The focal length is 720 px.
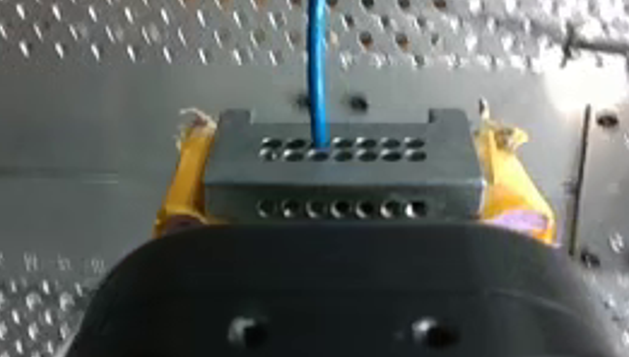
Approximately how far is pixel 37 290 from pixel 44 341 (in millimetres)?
34

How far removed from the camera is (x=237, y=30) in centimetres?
40.7

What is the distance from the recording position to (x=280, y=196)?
12.0cm

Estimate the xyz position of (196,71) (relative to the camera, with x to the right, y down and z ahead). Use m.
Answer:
(-0.067, -0.061, 0.413)

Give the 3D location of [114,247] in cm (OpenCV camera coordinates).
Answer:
(-12.2, 4.2, 43.8)

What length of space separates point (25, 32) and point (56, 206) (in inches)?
3.98

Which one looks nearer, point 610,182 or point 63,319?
point 610,182

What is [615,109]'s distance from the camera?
16.18 inches

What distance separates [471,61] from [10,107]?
264 mm

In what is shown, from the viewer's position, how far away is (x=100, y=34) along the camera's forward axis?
41.0 cm

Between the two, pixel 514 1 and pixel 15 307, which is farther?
pixel 15 307

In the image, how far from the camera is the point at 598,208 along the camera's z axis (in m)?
0.423

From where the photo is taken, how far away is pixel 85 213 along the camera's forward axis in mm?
434

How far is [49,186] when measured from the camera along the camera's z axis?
0.431 metres

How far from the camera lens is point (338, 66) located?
41.1 centimetres

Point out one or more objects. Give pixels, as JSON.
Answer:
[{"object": "connector", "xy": [343, 167]}]

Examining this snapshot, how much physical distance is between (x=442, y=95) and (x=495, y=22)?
0.048 metres
